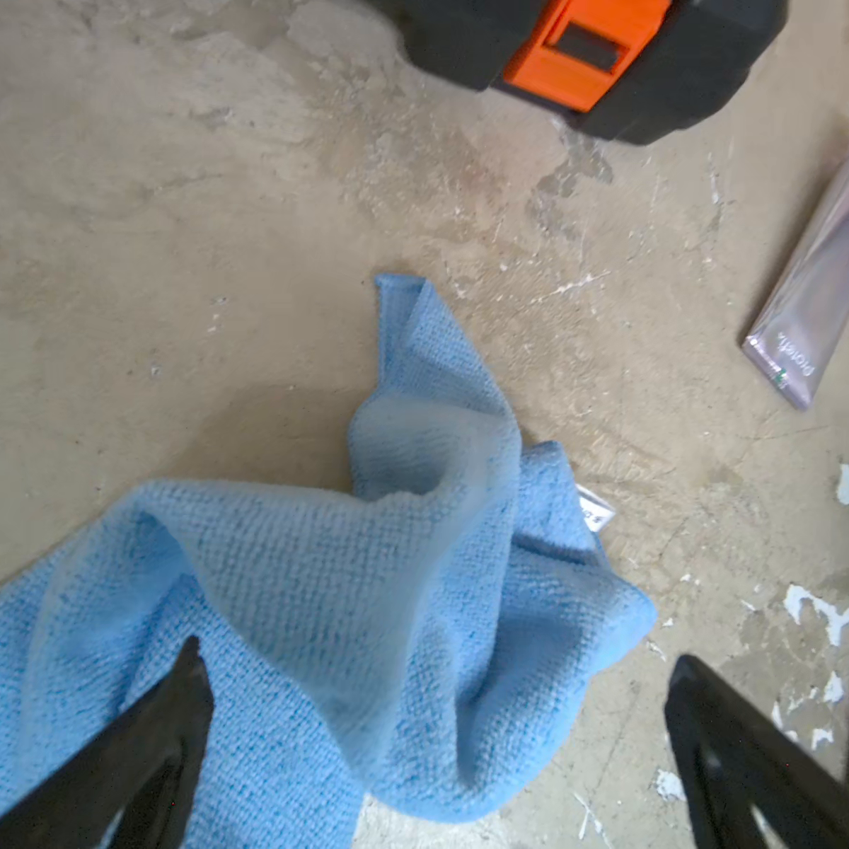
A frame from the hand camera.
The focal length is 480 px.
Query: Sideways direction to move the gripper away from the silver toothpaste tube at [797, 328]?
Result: left
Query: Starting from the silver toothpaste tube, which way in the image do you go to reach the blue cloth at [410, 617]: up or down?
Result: down
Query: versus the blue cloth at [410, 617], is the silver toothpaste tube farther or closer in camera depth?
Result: farther
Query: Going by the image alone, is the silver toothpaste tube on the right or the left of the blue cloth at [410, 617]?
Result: right
